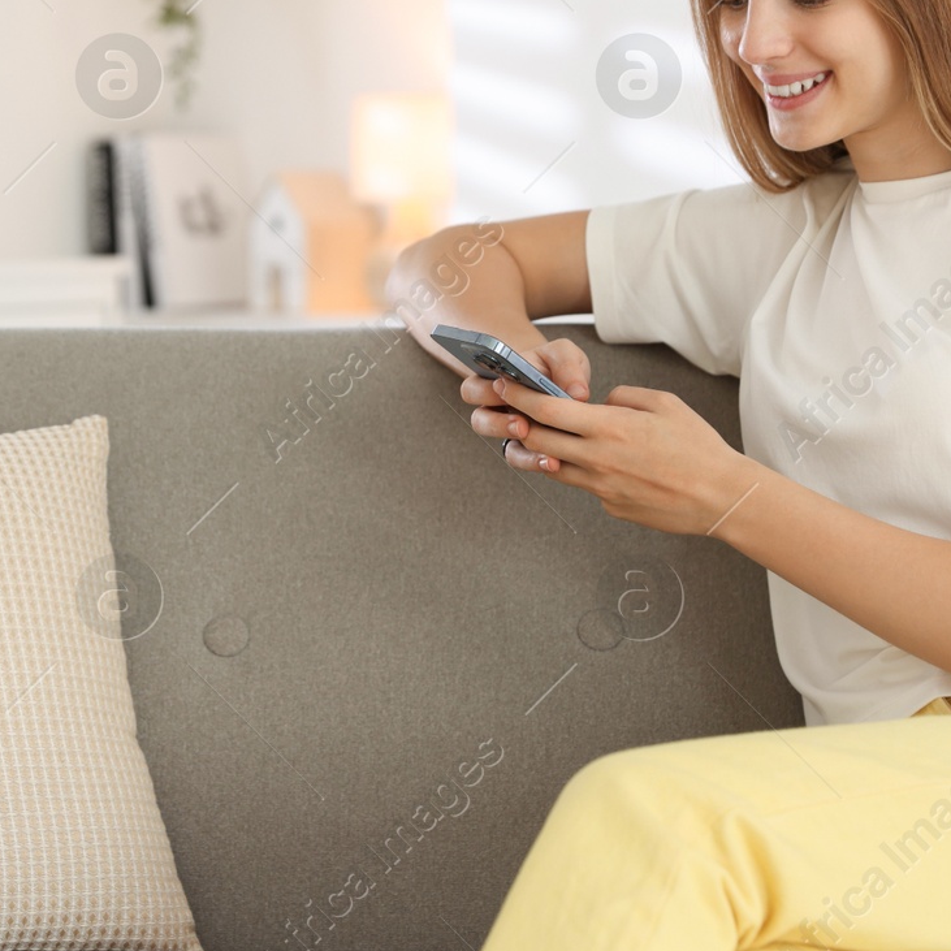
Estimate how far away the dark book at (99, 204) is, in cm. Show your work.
Opposite edges: (100, 139), (102, 255)
Actual size: about 26.4 cm
Size in pixels = sqrt((102 - 100)^2 + (255 - 139)^2) = 116 px
Focal length: about 1810 px
Depth = focal length * actual size / size in pixels = 1810 * 26.4 / 116 = 411.9 cm
